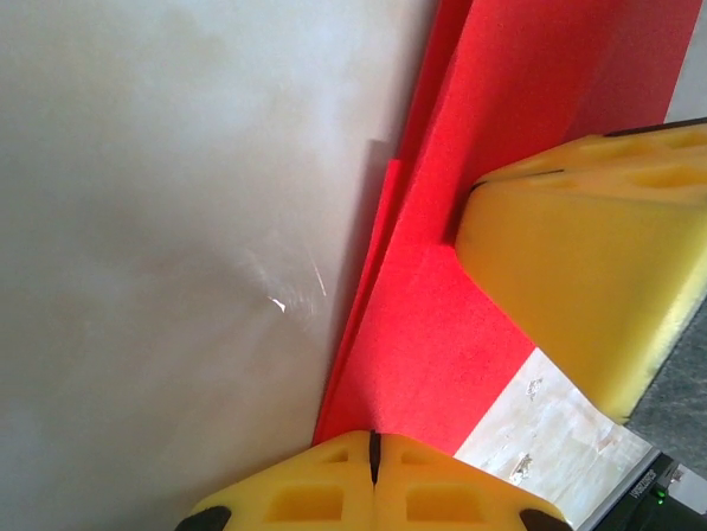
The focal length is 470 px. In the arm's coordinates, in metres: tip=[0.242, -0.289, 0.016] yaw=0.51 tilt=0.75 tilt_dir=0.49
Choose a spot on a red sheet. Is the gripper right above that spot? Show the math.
Red sheet: pixel (519, 76)
Spot straight below the gripper: (366, 451)
Offset right in the image ~ 0.032 m
Offset up in the image ~ 0.069 m
Image right, in the arm's axes = (cos(yaw), sin(yaw)) = (cos(0.51), sin(0.51)) = (0.873, 0.488)
Image up, in the arm's axes = (-sin(yaw), cos(yaw)) = (-0.488, 0.873)
Move = offset right * image right + offset up * image up = 0.032 * (0.873, 0.488) + 0.069 * (-0.488, 0.873) = (-0.006, 0.076) m
New position = tip + move = (0.242, -0.289) + (-0.006, 0.076) = (0.236, -0.213) m
Distance to move = sqrt((-0.006)**2 + 0.076**2) = 0.076 m
Lined up (within 0.02 m)? 0.076 >= 0.02, so no
